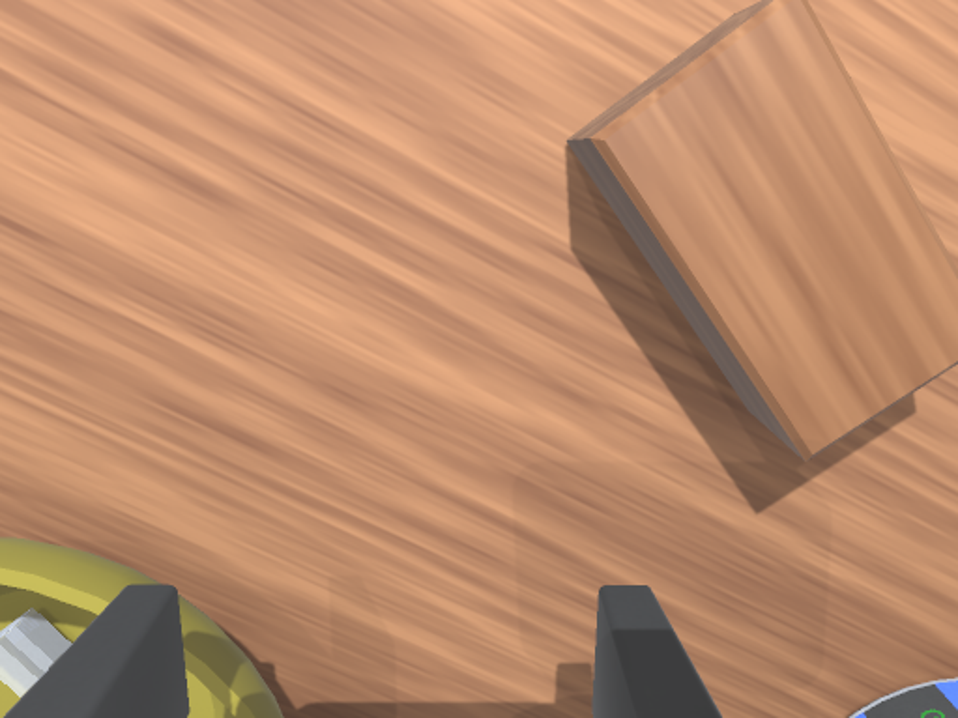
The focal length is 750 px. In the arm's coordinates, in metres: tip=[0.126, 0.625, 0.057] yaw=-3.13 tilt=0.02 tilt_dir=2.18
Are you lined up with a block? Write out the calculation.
Block: at (781, 225)
Going straight down, the gripper lands at: (414, 468)
Gap right in the image ≈ 0.061 m
Gap up in the image ≈ 0.054 m
Image right, in the arm's axes = (cos(yaw), sin(yaw)) = (cos(-3.13), sin(-3.13)) = (-1.000, -0.012)
Image up, in the arm's axes = (-sin(yaw), cos(yaw)) = (0.012, -1.000)
Move = gap right · image right + gap up · image up = 0.061 · (-1.000, -0.012) + 0.054 · (0.012, -1.000) = (-0.060, -0.055) m
Goal = tip + move = (0.126, 0.625) + (-0.060, -0.055) = (0.066, 0.570) m
Length of the move = √((-0.060)² + (-0.055)²) = 0.081 m
Lined up (within 0.02 m)? 0.081 ≥ 0.02, so no
